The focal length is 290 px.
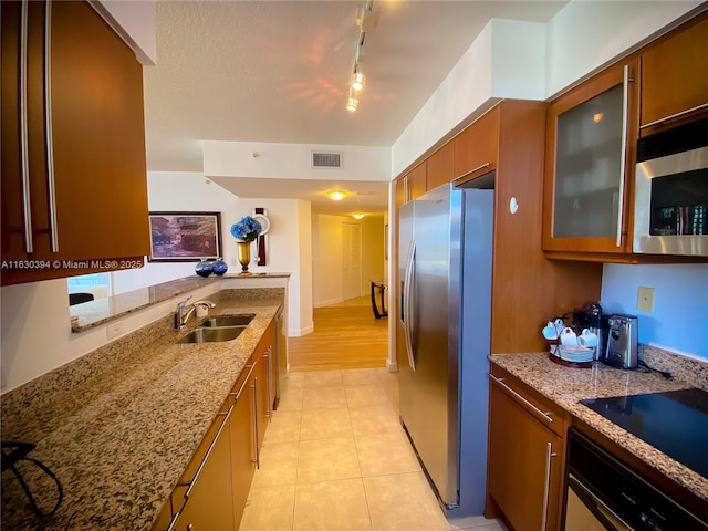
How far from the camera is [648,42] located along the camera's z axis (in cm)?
108

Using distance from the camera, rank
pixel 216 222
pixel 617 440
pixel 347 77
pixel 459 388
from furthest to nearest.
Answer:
pixel 216 222, pixel 347 77, pixel 459 388, pixel 617 440

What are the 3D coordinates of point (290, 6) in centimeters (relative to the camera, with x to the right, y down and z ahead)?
(-30, -123, 139)

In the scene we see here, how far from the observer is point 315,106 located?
237 cm

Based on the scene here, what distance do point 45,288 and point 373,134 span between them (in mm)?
2727

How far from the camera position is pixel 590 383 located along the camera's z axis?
123 centimetres

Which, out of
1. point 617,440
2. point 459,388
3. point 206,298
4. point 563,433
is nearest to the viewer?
point 617,440

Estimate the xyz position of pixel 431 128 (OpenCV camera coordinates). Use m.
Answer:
(0.58, -1.02, 2.19)

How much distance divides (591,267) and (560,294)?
23 centimetres

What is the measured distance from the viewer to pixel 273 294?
3137 millimetres

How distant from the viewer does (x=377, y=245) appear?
29.3ft

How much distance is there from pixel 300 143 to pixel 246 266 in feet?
4.82

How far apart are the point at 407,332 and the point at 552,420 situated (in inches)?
37.6

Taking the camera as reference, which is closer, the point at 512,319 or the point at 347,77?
the point at 512,319

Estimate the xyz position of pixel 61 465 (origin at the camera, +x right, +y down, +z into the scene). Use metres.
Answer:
(-0.77, 0.52, 0.77)

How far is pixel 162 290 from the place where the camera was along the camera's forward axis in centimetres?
217

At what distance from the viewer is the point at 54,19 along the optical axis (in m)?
0.70

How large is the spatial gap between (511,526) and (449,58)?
256cm

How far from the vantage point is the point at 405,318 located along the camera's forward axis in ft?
6.66

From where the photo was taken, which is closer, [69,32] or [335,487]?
[69,32]

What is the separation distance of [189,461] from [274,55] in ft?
6.65

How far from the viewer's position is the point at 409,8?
1387 millimetres

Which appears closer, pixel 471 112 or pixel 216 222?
pixel 471 112
